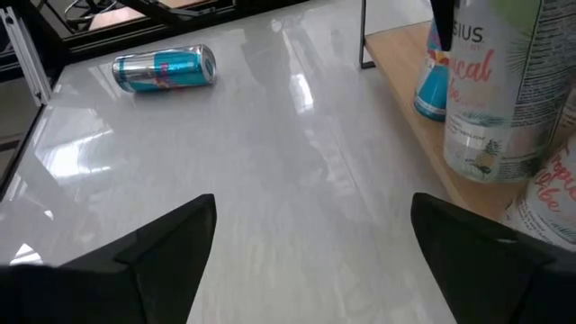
Q1. how far left right up down to get on the wooden board at (394, 45)
A1. 0.116 m right; 0.064 m up

Q2. In this wrist-cam shot, is the white can at (541, 211) right of the fingers? Write 1 for yes and 0 for no.
A2. 1

Q3. How much more must the gripper move forward for its fingers to be level with the wooden board at (394, 45)?
A3. 0.268 m

Q4. Find the distance between the white can at (541, 211) and the camera.
A4. 0.155 m

